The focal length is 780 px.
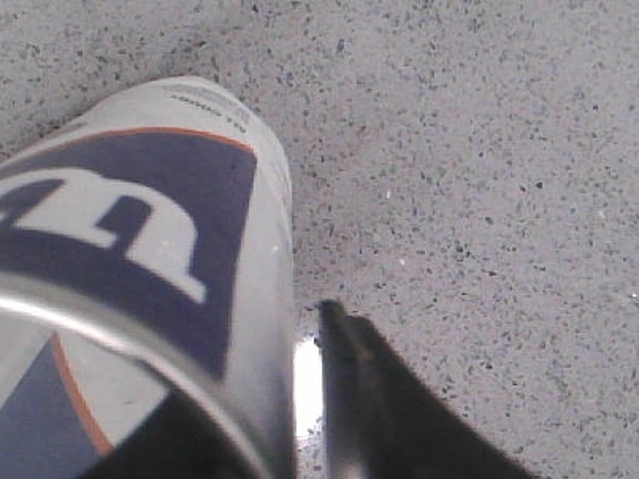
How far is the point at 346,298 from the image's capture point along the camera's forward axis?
0.293m

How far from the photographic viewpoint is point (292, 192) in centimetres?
29.2

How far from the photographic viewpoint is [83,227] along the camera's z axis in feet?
0.331

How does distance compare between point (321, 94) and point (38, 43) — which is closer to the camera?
point (38, 43)

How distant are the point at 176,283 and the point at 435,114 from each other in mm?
225

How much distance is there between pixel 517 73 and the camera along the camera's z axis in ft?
1.042

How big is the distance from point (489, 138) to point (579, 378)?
9.9 cm

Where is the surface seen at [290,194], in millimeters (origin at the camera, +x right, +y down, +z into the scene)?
(-10, -17, 284)

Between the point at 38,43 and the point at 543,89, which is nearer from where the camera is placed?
the point at 38,43

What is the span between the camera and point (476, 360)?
0.302 metres

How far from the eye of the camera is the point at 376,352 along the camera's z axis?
0.108 m

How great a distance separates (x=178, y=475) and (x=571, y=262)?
0.264m

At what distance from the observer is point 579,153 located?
1.051 feet

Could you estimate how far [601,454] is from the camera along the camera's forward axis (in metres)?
0.311

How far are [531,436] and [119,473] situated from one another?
0.253 metres

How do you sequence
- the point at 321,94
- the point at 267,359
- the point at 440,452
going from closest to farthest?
the point at 440,452, the point at 267,359, the point at 321,94

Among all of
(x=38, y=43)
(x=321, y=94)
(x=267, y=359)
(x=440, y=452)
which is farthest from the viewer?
(x=321, y=94)

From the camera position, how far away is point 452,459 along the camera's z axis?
0.080 metres

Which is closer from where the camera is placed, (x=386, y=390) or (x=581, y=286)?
(x=386, y=390)

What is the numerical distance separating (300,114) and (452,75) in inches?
2.57

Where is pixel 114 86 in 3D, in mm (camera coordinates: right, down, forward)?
(-75, -56, 281)

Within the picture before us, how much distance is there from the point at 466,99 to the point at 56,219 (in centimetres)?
23.6

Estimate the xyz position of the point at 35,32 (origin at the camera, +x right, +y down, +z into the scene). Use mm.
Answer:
(-103, -75, 276)
